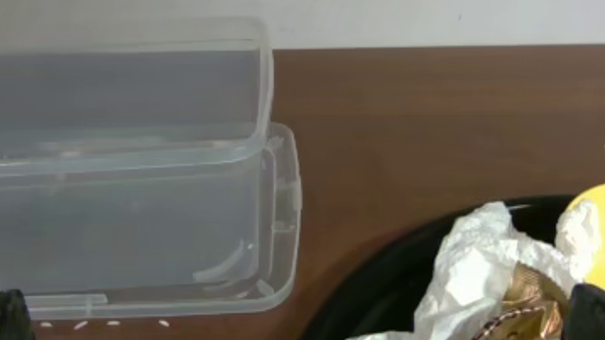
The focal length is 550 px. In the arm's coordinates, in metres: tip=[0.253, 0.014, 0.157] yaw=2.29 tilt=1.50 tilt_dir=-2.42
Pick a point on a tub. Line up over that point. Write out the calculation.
Tub: pixel (65, 183)
Spot straight below the gripper: below the image
Error right in the image ≈ -0.115 m
Error up in the image ≈ 0.145 m
Image right, in the arm's axes = (cos(yaw), sin(yaw)) = (cos(2.29), sin(2.29)) = (-0.659, 0.752)
Image up, in the arm's axes = (-sin(yaw), cos(yaw)) = (-0.752, -0.659)
Move = error right · image right + error up · image up = -0.115 · (-0.659, 0.752) + 0.145 · (-0.752, -0.659) = (-0.033, -0.182) m
Goal = tip + move = (0.253, 0.014) + (-0.033, -0.182) = (0.220, -0.168) m
Length of the move = √((-0.033)² + (-0.182)²) = 0.185 m
Lined up before the move (within 0.02 m)? 0.185 ≥ 0.02, so no
